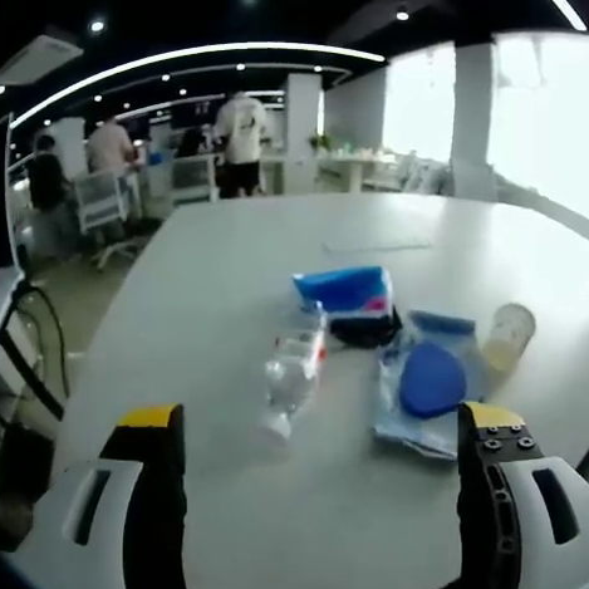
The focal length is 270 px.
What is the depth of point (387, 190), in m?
2.508
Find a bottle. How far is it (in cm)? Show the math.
Position in the image: (295, 364)
Edge pixels: (267, 362), (318, 376)
Size in pixels = √((318 − 267)² + (376 − 362)²) = 53 px
Actual size ≈ 4.9 cm
Distance from the camera = focal length × actual size ÷ size in pixels = 270 × 4.9 ÷ 53 = 25.0 cm
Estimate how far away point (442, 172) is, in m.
2.311
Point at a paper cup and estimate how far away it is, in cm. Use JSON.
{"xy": [513, 332], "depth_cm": 26.8}
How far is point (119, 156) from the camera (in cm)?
192.5
